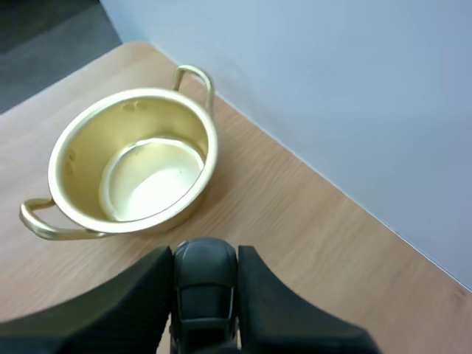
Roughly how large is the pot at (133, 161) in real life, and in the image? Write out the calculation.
True size: about 18.0 cm
Edges: (20, 212), (215, 130)
Size in the image = sqrt((215 - 20)^2 + (212 - 130)^2) = 212 px
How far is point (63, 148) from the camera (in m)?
0.282
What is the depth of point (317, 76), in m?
0.231
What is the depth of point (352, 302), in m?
0.264
